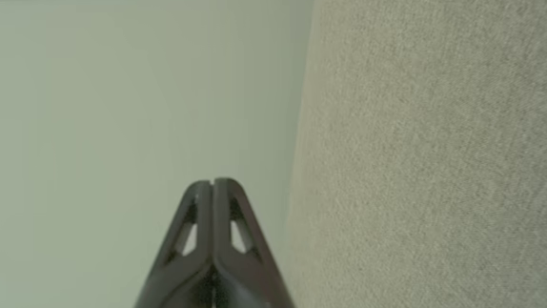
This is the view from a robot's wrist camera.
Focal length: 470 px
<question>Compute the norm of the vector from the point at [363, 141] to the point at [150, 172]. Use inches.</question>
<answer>around 24.6 in</answer>
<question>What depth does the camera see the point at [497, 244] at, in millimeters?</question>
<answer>around 201 mm</answer>
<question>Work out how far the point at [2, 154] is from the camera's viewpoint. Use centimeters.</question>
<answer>around 78.9 cm</answer>
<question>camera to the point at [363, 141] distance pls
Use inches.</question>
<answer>around 12.4 in</answer>
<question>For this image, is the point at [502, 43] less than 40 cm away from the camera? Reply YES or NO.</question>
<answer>YES</answer>
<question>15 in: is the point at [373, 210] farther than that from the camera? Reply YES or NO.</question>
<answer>NO</answer>
